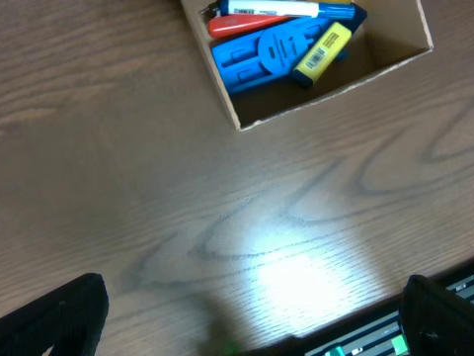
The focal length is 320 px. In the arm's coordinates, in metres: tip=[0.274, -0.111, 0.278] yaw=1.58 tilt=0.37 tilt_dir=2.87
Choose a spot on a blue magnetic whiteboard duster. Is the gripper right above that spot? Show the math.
Blue magnetic whiteboard duster: pixel (256, 58)
Where the gripper would land: (224, 181)
Offset right in the picture ≈ 0.033 m
Offset up in the picture ≈ 0.135 m
Picture right, in the arm's axes = (cos(yaw), sin(yaw)) = (cos(1.58), sin(1.58)) = (-0.009, 1.000)
Picture up, in the arm's axes = (-sin(yaw), cos(yaw)) = (-1.000, -0.009)
Move = offset right × picture right + offset up × picture up = 0.033 × (-0.009, 1.000) + 0.135 × (-1.000, -0.009) = (-0.135, 0.032) m
Target = tip + move = (0.274, -0.111) + (-0.135, 0.032) = (0.139, -0.079) m
Length of the move = √((-0.135)² + 0.032²) = 0.139 m
Lined up (within 0.02 m)? 0.139 ≥ 0.02, so no
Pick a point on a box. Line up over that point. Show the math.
Box: pixel (390, 41)
Where the gripper would land: (224, 181)
Offset right in the picture ≈ 0.172 m
Offset up in the picture ≈ 0.153 m
Picture right, in the arm's axes = (cos(yaw), sin(yaw)) = (cos(1.58), sin(1.58)) = (-0.009, 1.000)
Picture up, in the arm's axes = (-sin(yaw), cos(yaw)) = (-1.000, -0.009)
Move = offset right × picture right + offset up × picture up = 0.172 × (-0.009, 1.000) + 0.153 × (-1.000, -0.009) = (-0.155, 0.171) m
Target = tip + move = (0.274, -0.111) + (-0.155, 0.171) = (0.119, 0.060) m
Length of the move = √((-0.155)² + 0.171²) = 0.231 m
Lined up to begin with (within 0.02 m)? 0.231 ≥ 0.02, so no
